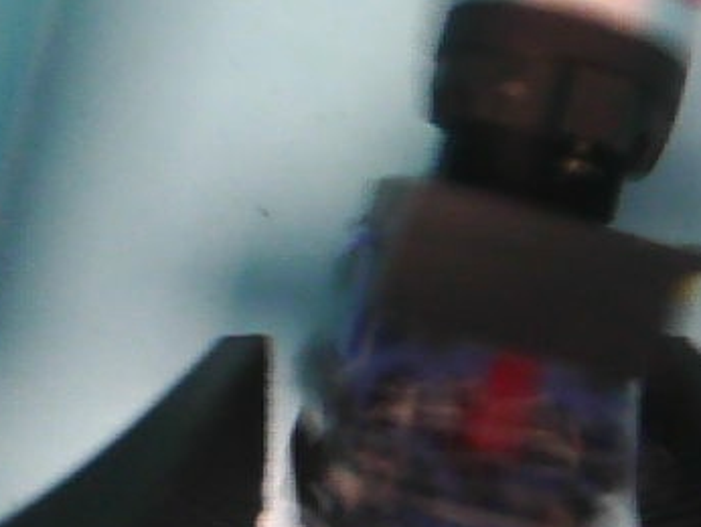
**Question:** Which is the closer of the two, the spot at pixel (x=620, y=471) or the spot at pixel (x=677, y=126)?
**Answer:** spot at pixel (x=620, y=471)

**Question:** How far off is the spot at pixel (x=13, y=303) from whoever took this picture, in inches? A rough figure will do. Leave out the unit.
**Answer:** 6

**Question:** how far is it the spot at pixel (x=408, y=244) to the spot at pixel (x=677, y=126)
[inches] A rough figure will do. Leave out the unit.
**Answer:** 2

